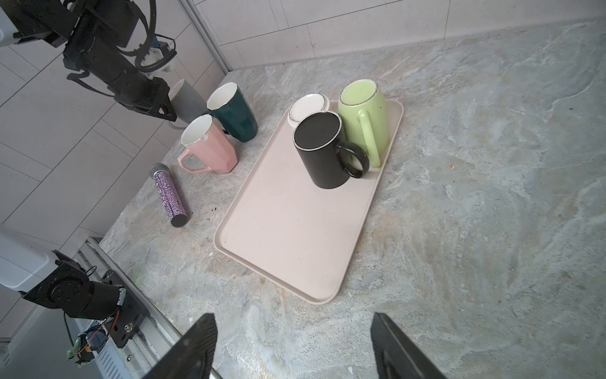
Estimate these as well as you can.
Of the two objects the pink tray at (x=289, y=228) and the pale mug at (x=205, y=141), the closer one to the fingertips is the pink tray.
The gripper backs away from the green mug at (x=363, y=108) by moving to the left.
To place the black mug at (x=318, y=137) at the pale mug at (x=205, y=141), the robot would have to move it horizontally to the left in the image.
